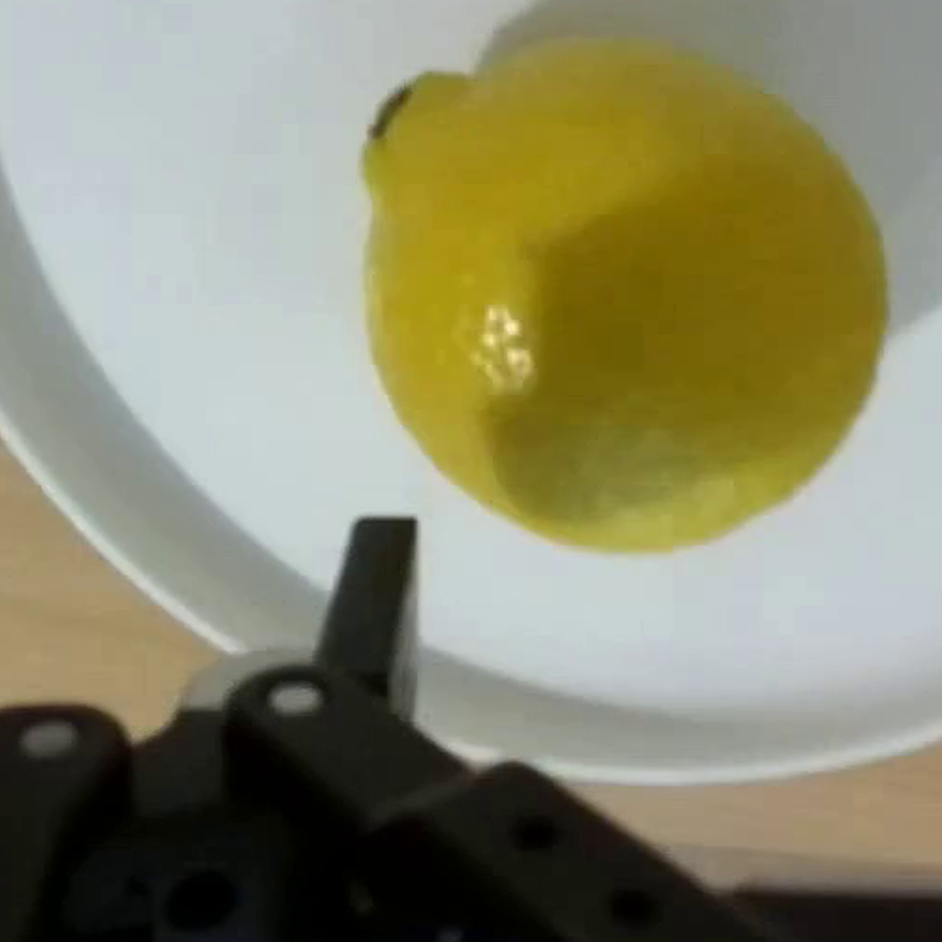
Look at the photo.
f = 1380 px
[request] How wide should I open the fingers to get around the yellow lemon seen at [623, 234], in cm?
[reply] 6.9 centimetres, roughly.
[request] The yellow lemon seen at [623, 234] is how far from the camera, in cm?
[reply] Approximately 17.0 centimetres.
